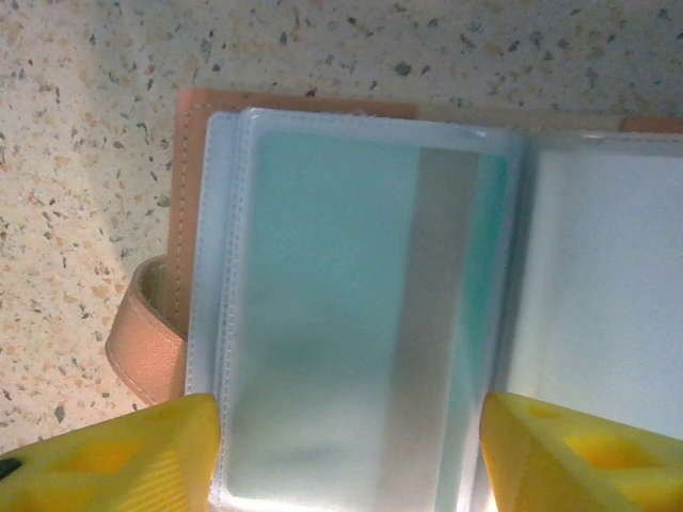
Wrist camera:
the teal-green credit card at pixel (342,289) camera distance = 0.092 m
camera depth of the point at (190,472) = 0.078 m
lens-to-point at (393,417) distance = 0.093 m
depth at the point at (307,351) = 0.094 m
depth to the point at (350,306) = 0.092 m
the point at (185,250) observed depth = 0.109 m
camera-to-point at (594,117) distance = 0.094 m
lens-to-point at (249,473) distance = 0.097 m
